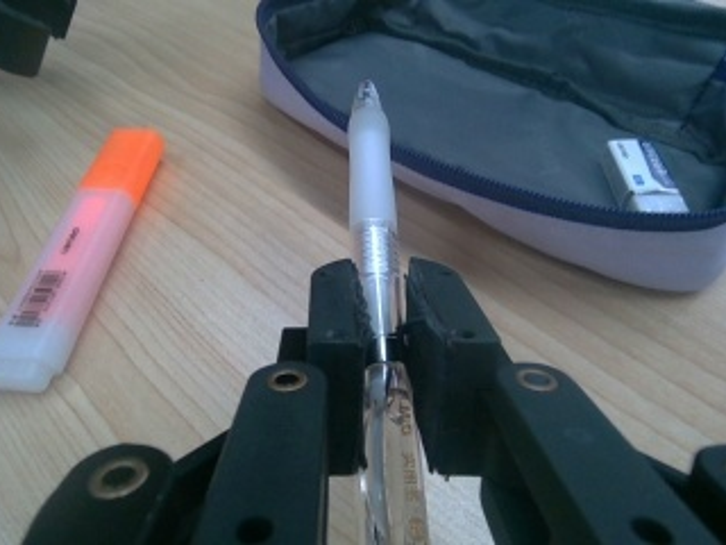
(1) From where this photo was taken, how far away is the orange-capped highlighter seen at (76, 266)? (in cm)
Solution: Estimated at 16.9cm.
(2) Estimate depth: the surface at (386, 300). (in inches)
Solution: 3.8in from the camera.
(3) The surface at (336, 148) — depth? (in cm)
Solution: Roughly 23.2cm from the viewpoint.
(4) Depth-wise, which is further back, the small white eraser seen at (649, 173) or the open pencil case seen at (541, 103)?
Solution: The open pencil case sits farther back.
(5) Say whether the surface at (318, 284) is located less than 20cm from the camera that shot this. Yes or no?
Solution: Yes.
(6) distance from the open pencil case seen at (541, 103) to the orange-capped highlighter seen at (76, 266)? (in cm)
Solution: That's roughly 21.5cm.
